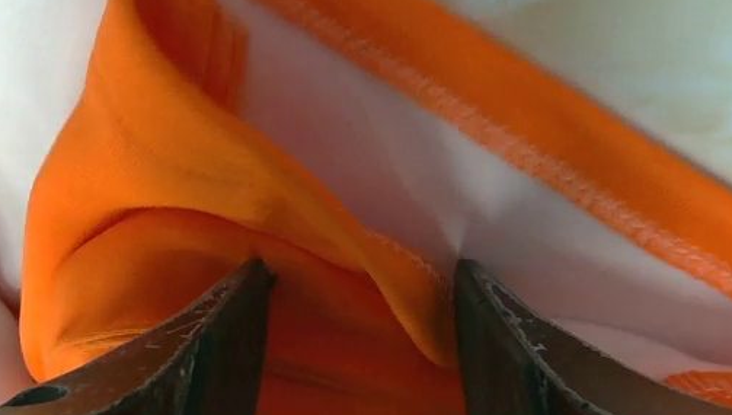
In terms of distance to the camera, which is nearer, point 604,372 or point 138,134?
point 604,372

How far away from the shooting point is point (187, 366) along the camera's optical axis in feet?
0.278

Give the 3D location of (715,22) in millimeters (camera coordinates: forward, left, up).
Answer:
(97, -56, 29)

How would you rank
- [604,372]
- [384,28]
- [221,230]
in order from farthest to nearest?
[221,230]
[384,28]
[604,372]

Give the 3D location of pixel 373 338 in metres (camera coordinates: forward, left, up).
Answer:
(0.140, -0.002, -0.029)

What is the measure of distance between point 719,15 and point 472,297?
63 mm

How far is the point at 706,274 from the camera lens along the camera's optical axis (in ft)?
0.413

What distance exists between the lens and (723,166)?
11.2 centimetres

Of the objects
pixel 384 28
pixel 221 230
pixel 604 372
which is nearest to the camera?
pixel 604 372

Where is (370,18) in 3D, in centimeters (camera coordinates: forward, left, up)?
(11.7, -0.1, 3.6)

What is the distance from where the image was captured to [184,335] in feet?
0.311

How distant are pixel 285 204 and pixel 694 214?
8.0cm

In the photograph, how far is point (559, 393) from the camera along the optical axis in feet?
0.239

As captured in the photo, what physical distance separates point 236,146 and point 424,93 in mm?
38

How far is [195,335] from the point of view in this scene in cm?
9.4

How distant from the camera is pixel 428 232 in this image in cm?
14.6

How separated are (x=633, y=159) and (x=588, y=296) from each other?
0.128ft

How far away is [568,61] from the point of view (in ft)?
0.361

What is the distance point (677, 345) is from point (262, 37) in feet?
0.373

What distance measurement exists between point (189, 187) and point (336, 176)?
33mm

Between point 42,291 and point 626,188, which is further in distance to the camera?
point 42,291

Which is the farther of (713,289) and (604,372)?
(713,289)

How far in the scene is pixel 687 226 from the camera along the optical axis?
0.120 m
